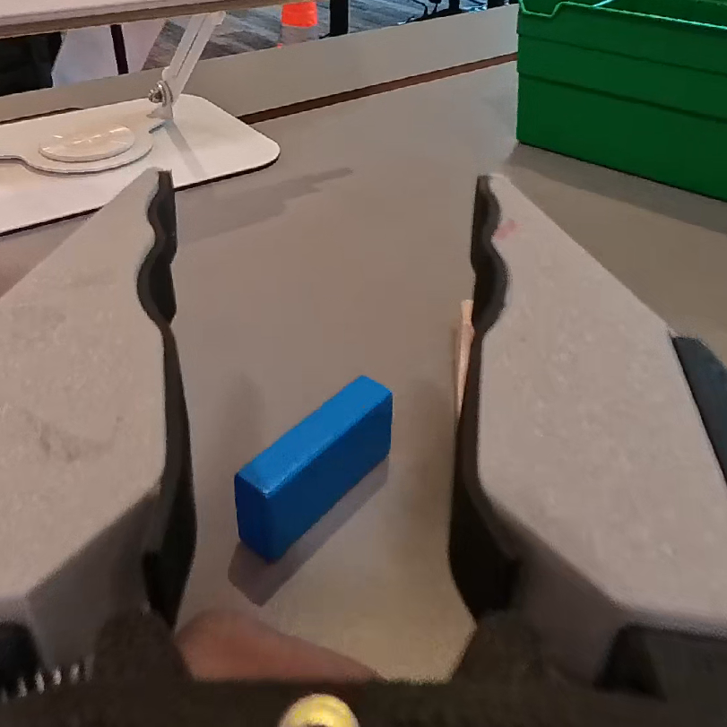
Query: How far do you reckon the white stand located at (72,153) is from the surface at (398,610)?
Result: ~0.357 meters
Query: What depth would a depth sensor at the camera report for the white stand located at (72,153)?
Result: ~0.439 meters
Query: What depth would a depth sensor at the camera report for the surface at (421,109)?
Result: ~0.552 meters
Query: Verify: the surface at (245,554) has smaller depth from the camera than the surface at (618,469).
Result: no
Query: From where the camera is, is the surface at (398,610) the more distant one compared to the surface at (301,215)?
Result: no
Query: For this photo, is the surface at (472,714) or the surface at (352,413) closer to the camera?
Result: the surface at (472,714)
